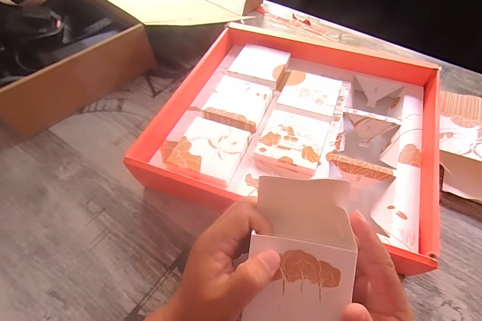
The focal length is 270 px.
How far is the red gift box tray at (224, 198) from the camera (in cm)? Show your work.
Opposite edges: (128, 149), (440, 253)
True size ≈ 51.2 cm
Apparent size = √((440 - 128)² + (253 - 149)²) = 329 px
Depth = focal length · true size / apparent size = 270 · 51.2 / 329 = 42.0 cm
